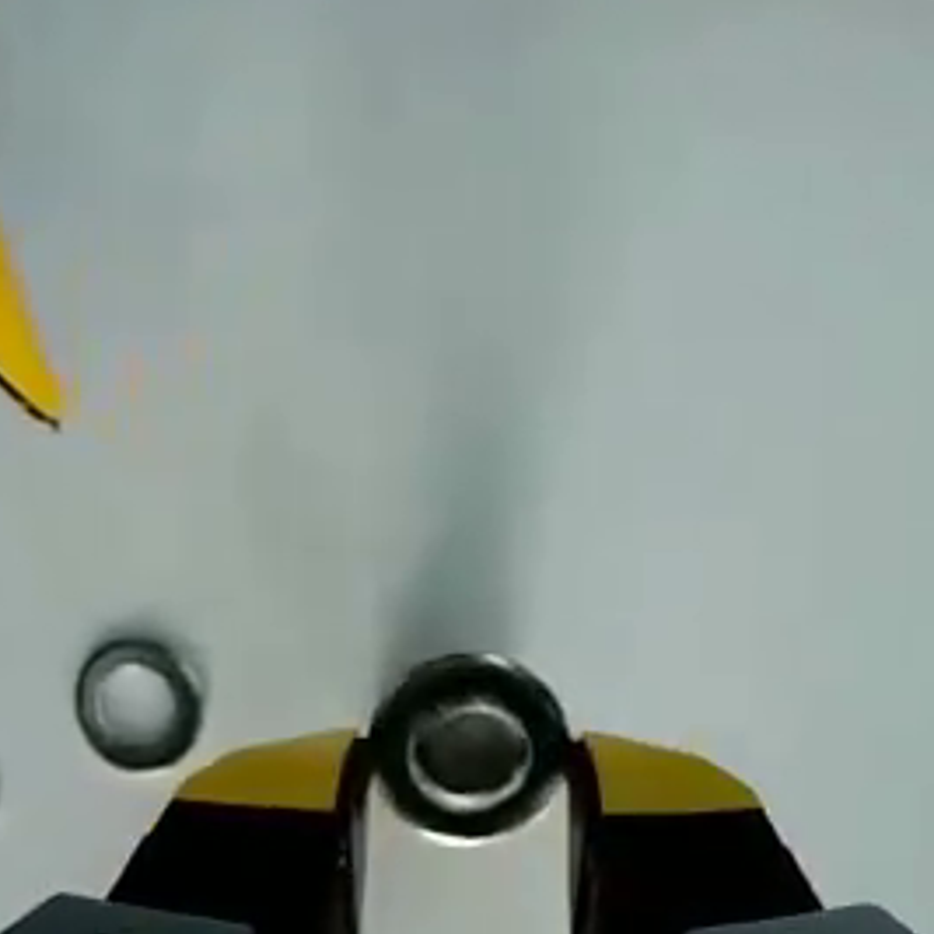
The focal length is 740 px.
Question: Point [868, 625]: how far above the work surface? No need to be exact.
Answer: approx. 0.00 m

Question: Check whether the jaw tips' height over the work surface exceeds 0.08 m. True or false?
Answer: false

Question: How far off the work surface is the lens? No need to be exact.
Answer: approx. 0.19 m

